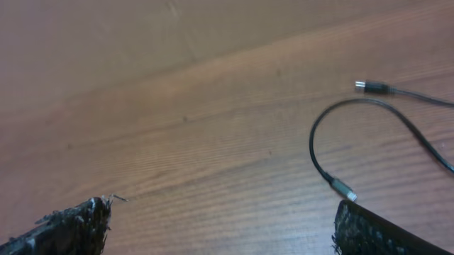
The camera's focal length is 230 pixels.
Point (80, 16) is 16.1 cm above the work surface.
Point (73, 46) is 11.5 cm above the work surface.
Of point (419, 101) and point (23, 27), point (419, 101) is lower.
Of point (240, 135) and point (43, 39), point (240, 135) is lower.
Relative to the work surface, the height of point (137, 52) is 6.2 cm.
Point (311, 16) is 2.9 cm above the work surface.
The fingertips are 19.2 cm off the work surface.
